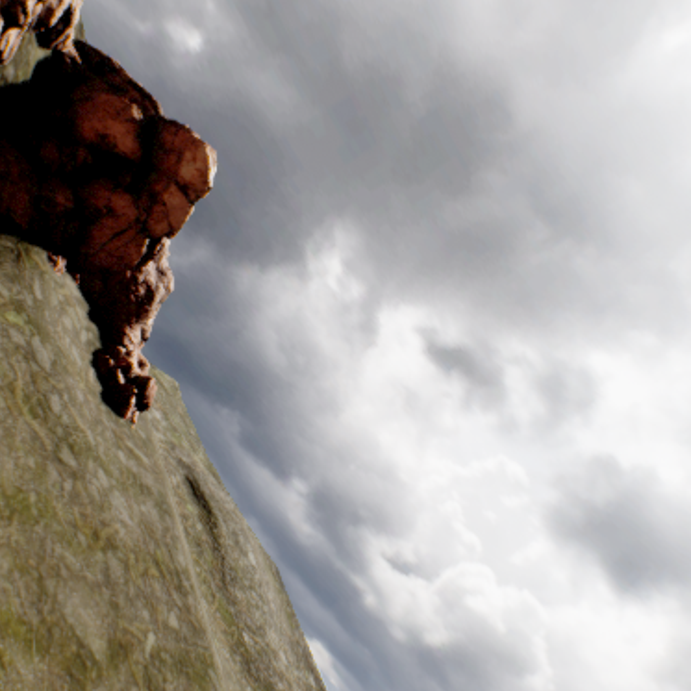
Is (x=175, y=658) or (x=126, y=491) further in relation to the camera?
(x=126, y=491)

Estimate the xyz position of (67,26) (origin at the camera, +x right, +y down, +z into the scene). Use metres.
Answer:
(-10.20, -11.60, 21.46)

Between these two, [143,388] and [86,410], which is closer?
[86,410]

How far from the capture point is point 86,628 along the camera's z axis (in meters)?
14.7

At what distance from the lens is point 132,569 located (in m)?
18.1

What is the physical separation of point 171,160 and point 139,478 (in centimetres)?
1357

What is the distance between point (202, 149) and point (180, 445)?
32656 mm

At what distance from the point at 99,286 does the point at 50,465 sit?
11.0 m

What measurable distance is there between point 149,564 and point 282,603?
153ft

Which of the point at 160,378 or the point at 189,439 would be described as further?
the point at 160,378

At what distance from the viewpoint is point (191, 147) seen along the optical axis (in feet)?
85.6

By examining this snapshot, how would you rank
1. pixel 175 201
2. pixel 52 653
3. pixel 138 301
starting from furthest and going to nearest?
1. pixel 138 301
2. pixel 175 201
3. pixel 52 653

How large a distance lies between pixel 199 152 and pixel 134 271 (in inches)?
237

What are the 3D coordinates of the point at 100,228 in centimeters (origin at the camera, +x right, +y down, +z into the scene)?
(-1009, -477, 2416)

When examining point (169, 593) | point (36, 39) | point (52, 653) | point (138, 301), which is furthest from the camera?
point (138, 301)

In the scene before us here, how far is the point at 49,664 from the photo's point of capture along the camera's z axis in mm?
12829

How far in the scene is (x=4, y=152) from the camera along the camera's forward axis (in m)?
20.5

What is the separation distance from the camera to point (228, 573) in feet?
136

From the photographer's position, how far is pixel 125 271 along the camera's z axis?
85.8 feet

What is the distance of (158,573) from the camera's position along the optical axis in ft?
64.2

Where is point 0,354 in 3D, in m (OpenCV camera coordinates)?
(-9.55, 0.25, 16.29)

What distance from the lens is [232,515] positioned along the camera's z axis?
49.6 metres

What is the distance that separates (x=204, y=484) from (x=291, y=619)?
21458 millimetres
